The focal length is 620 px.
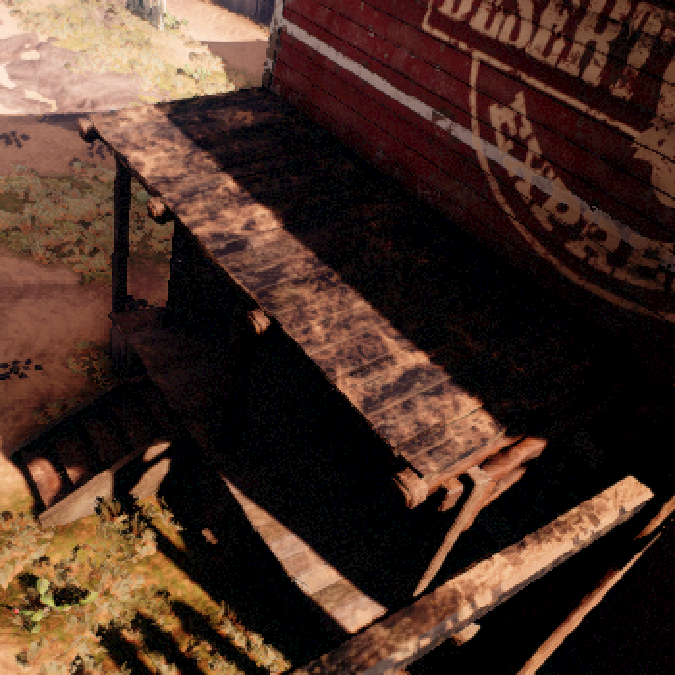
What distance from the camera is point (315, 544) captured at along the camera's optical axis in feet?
21.7

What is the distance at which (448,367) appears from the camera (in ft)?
15.6

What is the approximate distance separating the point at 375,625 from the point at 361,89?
23.3 ft

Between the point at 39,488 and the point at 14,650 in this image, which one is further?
the point at 39,488

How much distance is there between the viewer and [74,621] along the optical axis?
6148 millimetres

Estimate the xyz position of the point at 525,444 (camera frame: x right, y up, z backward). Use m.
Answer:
(1.40, -0.81, -4.42)

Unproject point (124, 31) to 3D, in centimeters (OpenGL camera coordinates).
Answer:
(-574, 819, -1831)

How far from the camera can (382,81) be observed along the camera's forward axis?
687 centimetres

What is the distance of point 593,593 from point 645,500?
0.95ft

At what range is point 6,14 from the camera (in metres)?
17.3

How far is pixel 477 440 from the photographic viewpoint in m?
4.20

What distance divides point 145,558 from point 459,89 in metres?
6.06

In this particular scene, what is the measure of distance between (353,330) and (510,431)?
1.47m

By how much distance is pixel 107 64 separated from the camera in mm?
16869

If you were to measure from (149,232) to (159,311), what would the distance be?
436 centimetres

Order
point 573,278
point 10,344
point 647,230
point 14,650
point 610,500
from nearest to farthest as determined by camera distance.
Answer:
1. point 610,500
2. point 647,230
3. point 573,278
4. point 14,650
5. point 10,344

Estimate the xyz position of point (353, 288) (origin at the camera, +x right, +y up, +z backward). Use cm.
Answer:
(16, 39, -542)

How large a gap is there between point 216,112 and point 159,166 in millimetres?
1487

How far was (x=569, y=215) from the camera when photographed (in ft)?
17.5

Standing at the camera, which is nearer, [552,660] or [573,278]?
[573,278]

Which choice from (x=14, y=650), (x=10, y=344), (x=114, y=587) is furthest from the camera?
(x=10, y=344)

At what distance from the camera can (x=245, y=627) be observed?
6.66 meters

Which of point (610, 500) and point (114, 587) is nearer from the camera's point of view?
point (610, 500)
